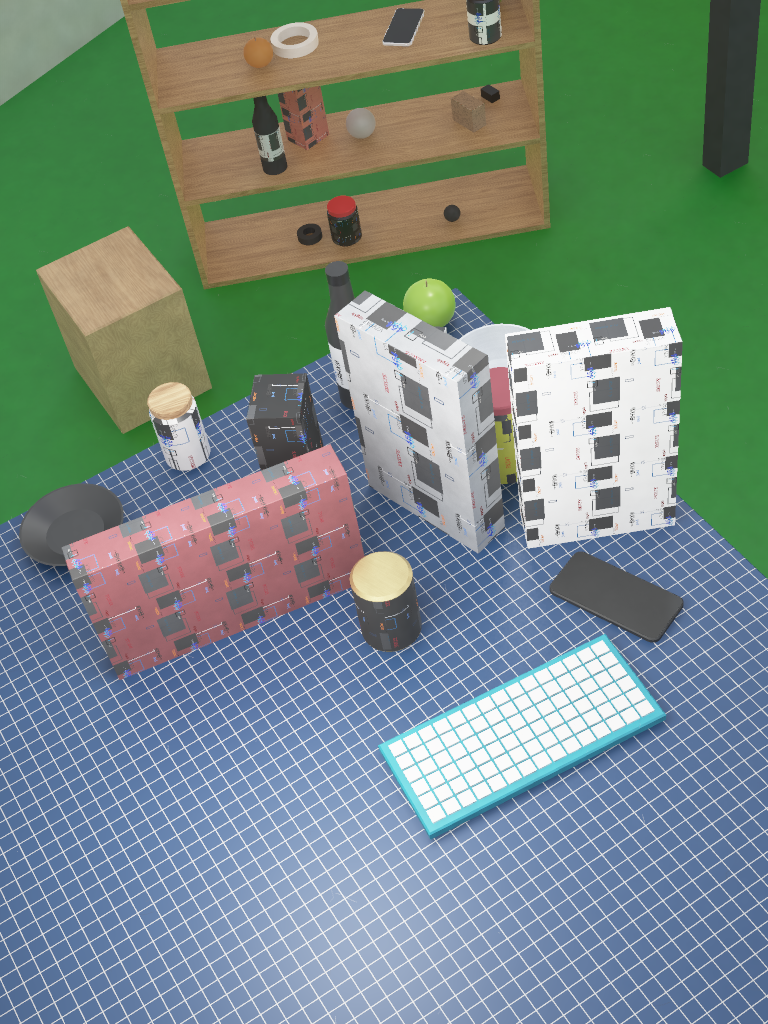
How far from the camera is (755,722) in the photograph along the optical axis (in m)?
1.636

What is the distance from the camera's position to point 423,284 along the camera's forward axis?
81.68 inches

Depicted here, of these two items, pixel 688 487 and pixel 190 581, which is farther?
pixel 688 487

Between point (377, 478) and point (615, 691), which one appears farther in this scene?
point (377, 478)

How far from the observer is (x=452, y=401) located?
164.0 cm

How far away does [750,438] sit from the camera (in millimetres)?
3149

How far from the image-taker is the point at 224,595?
174.7 cm

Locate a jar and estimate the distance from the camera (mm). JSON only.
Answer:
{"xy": [178, 426], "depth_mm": 1923}

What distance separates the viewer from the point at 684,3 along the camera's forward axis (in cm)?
424.7

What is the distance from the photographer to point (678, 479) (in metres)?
3.101

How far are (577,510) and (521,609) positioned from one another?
140 mm

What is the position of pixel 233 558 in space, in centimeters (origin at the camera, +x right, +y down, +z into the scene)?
(-17.6, 5.4, 170.7)

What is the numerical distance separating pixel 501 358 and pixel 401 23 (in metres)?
1.613

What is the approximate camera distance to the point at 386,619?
1704 millimetres

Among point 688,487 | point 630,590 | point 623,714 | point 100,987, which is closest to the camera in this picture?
point 100,987

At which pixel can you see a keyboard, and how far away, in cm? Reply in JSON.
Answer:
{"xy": [519, 735], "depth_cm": 164.3}

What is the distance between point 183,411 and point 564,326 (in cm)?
55.1

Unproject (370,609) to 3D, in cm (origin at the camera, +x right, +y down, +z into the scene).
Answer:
(-1.6, 11.3, 169.4)

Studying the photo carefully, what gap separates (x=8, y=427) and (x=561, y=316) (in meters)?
1.339
